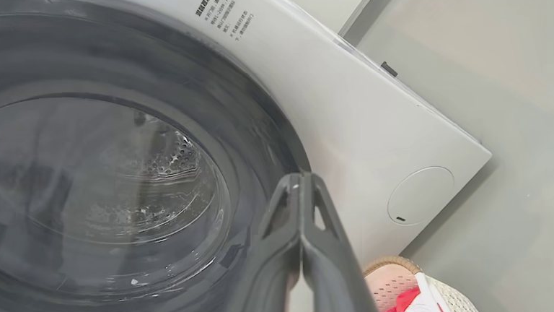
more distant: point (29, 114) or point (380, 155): Point (380, 155)
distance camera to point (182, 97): 37.4 centimeters
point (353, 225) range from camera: 51.7 centimeters
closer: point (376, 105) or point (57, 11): Point (57, 11)
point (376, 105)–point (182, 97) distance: 22.5 centimeters
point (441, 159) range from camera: 49.3 centimeters
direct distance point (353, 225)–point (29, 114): 41.1 centimeters
